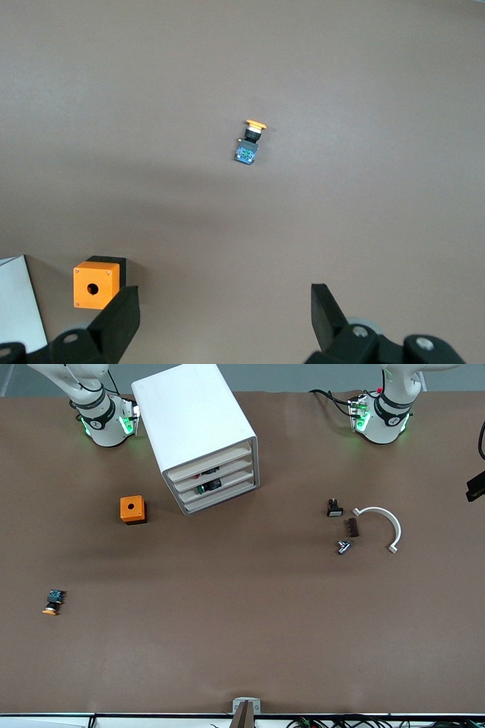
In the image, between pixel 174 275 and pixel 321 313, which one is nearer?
pixel 321 313

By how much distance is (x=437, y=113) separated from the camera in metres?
0.54

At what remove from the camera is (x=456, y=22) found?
0.52 m

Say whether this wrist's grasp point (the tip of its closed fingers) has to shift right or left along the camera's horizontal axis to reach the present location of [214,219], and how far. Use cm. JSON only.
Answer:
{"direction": "left", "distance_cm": 4.8}

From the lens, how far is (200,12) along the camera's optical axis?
52.8 centimetres

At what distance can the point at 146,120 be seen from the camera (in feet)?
1.81

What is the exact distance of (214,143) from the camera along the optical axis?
0.56 metres

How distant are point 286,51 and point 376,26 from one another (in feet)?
0.54

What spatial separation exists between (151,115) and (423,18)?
0.52 m

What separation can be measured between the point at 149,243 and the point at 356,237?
0.41 meters

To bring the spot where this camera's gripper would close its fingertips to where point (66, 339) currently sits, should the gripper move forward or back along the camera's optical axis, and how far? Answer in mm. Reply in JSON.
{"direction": "back", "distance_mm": 62}

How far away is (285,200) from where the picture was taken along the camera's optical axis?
565 mm

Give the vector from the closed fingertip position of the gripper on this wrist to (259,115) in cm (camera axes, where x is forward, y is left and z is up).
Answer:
(38.4, -3.9, 18.7)

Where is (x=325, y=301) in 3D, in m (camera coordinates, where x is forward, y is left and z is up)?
(0.129, -0.036, -0.052)

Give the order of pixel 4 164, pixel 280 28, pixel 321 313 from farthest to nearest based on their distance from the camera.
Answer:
pixel 4 164, pixel 280 28, pixel 321 313

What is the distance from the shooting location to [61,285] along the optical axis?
59.5 centimetres

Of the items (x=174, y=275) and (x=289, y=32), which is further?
(x=174, y=275)

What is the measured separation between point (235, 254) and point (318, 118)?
307mm

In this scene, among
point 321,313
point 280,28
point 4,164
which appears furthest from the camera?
point 4,164

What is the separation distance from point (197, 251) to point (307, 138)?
1.009 feet

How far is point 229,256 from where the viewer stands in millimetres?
580

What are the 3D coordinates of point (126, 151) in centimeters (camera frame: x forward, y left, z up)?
(56.0, 22.6, 6.1)

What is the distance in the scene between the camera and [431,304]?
0.58 m

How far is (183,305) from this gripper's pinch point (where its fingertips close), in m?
0.48

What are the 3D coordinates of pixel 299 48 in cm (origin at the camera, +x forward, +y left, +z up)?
(53.1, -10.1, 24.4)

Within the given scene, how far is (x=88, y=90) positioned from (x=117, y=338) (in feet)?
1.78

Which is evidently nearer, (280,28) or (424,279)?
(280,28)
